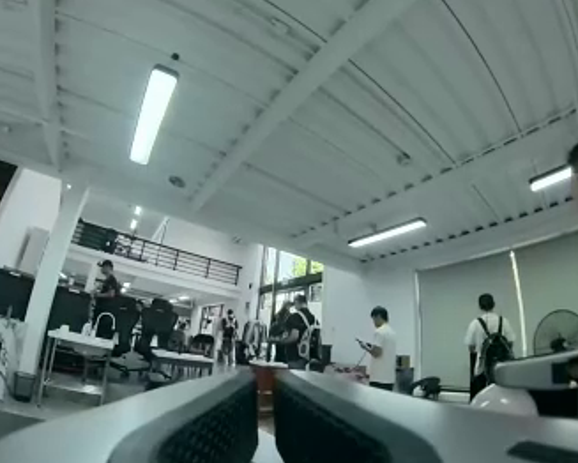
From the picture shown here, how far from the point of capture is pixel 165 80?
168.1 centimetres

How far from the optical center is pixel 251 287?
666.3cm

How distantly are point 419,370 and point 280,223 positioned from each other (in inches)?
160.83

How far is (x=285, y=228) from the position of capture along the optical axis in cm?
491.0

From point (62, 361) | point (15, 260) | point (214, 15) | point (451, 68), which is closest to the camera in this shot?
point (214, 15)

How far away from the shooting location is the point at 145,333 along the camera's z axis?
3.548m

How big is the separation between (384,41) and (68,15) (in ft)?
8.190

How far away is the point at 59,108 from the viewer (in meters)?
2.237

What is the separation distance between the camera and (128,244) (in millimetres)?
5912

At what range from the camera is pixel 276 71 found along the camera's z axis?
79.46 inches

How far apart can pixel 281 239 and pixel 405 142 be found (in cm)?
301.8

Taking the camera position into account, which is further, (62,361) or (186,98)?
(62,361)

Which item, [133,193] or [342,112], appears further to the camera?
[133,193]

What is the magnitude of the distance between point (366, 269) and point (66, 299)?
19.078 ft

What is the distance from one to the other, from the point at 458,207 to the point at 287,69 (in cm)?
326.9

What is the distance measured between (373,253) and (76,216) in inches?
217.89

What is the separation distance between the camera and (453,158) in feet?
9.200

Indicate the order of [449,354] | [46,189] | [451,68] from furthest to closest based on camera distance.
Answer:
[449,354] → [46,189] → [451,68]

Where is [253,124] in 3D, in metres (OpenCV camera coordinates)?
(-0.339, -1.064, 2.521)

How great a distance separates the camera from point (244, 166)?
3.259 meters

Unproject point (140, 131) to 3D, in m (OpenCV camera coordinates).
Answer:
(-1.354, -0.930, 2.154)

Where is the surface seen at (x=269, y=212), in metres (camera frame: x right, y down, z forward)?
(-0.317, -0.307, 4.365)

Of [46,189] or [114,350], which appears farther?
[46,189]
